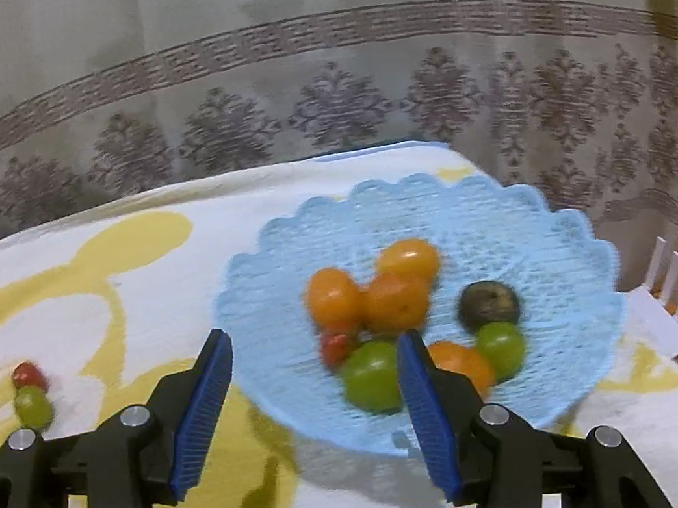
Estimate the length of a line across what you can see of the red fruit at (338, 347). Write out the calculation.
Physical size ≈ 2.2 cm
Edges: (338, 327), (338, 367)
Size in the image = 367 − 327 = 40 px
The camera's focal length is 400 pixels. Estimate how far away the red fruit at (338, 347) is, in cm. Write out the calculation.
Distance from the camera = focal length × physical size / size in the image = 400 × 2.2 / 40 = 22.0 cm
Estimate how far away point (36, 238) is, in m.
0.466
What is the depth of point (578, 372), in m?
0.133
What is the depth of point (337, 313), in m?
0.226
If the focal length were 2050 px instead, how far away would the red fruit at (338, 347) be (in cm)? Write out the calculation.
Distance from the camera = focal length × physical size / size in the image = 2050 × 2.2 / 40 = 112.8 cm
